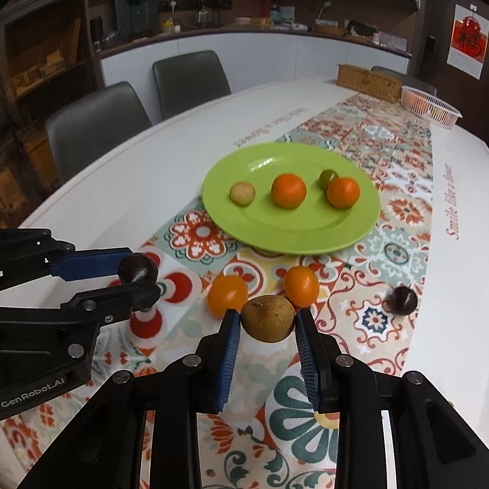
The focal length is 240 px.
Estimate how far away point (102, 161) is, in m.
0.378
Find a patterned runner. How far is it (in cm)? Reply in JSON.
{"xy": [269, 438], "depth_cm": 13.8}
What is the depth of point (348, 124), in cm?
48.5
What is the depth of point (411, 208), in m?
0.300
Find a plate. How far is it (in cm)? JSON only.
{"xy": [310, 229], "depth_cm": 25.9}
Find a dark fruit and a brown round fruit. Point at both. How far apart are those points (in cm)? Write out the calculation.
Dark fruit: at (137, 265), depth: about 12.8 cm
Brown round fruit: at (267, 317), depth: about 10.8 cm
Offset in the image plane: about 8.0 cm
Depth offset = 12.8 - 10.8 = 2.0 cm
Straight-line distance = sqrt(offset in the image plane^2 + depth offset^2) = sqrt(8.0^2 + 2.0^2) = 8.2 cm
